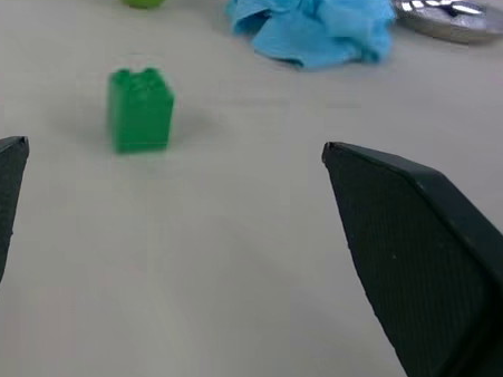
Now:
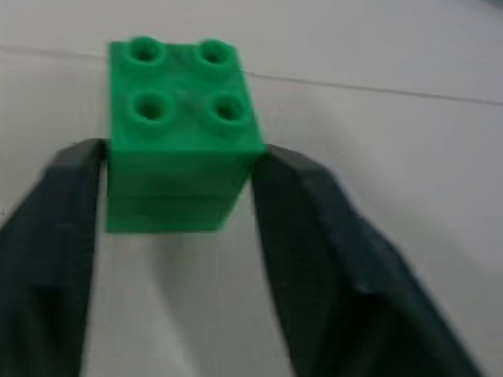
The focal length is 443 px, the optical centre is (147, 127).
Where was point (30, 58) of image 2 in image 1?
[96, 112]
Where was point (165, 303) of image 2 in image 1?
[194, 189]
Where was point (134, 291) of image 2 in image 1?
[180, 186]
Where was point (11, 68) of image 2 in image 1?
[88, 116]
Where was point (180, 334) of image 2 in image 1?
[203, 198]
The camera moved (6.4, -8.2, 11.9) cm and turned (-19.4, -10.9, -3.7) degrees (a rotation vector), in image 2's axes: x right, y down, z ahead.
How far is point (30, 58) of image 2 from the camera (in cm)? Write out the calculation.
Match in image 1: (96, 112)
Lens distortion: small
Corrected for the turn = (96, 112) rotated by (19.4, 10.9, 3.7) degrees = (187, -47)
Disparity in x = 187 - 30 = 157 px
Pixels from centre = 187 - 147 = 40 px
Depth = (focal length * move right - pixels from centre * move ahead) / disparity = (443 * 6.4 - 40 * 11.9) / 157 = (2835.2 - 476) / 157 = 2359.2 / 157 = 15.0 cm
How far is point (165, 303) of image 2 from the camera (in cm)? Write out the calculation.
Match in image 1: (194, 189)
Lens distortion: small
Corrected for the turn = (194, 189) rotated by (19.4, 10.9, 3.7) degrees = (284, 42)
Disparity in y = 42 - 303 = -261 px
Pixels from centre = 42 - 127 = -85 px
Depth = (focal length * move down - pixels from centre * move ahead) / disparity = (443 * (-8.2) - (-85) * 11.9) / (-261) = (-3632.6 - (-1011.5)) / (-261) = -2621.1 / (-261) = 10.0 cm
